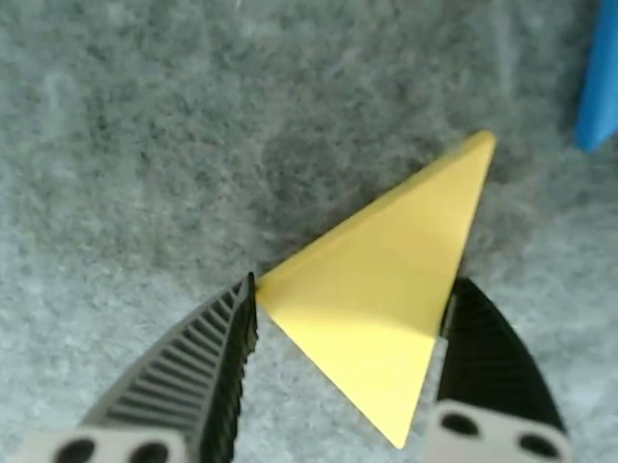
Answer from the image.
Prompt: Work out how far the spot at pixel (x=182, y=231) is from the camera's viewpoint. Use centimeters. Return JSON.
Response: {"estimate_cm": 13.0}

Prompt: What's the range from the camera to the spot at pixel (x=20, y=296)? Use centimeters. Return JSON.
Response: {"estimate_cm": 14.6}

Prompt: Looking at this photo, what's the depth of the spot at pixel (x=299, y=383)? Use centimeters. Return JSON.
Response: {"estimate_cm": 14.6}

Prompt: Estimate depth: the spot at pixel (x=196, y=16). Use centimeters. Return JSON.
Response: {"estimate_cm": 10.6}

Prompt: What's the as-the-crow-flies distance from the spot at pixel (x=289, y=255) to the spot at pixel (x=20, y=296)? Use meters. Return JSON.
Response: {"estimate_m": 0.093}

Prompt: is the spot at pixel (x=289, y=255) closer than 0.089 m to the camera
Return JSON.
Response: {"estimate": false}

